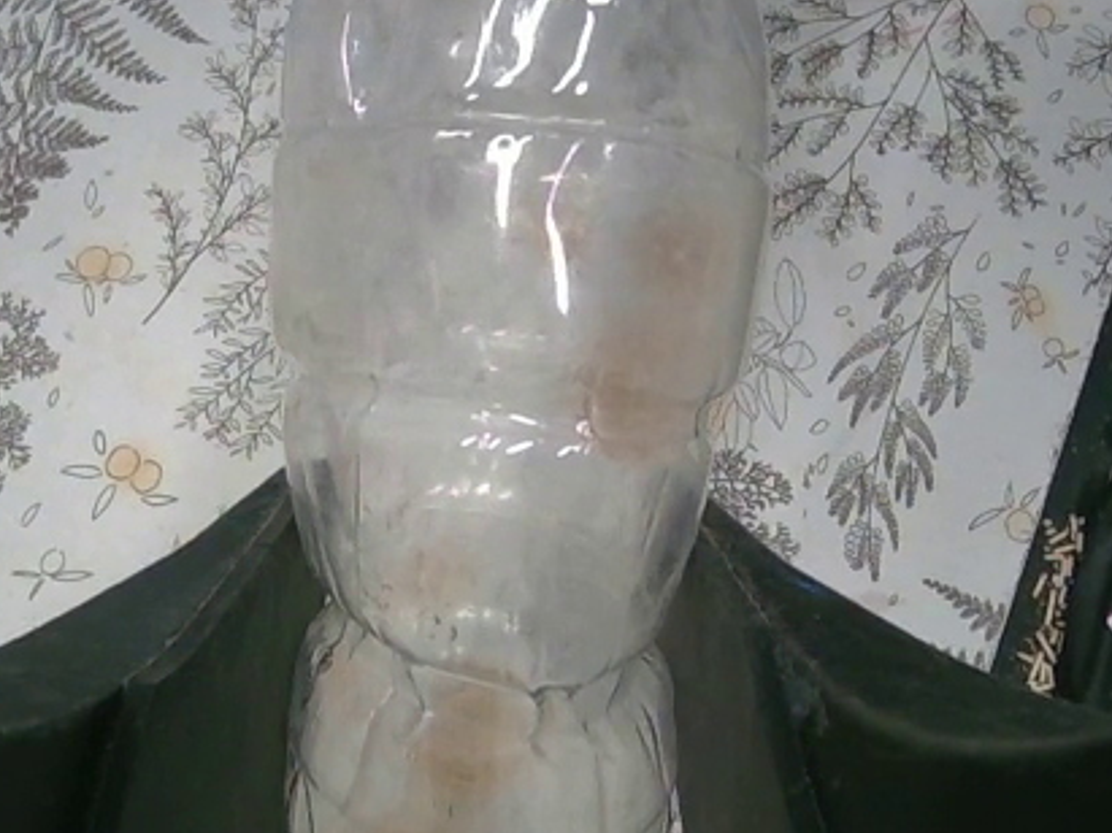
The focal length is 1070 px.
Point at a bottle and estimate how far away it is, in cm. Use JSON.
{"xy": [526, 193], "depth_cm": 9.1}
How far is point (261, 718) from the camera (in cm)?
10.3
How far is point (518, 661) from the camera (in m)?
0.09
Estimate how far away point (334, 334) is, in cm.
9.8
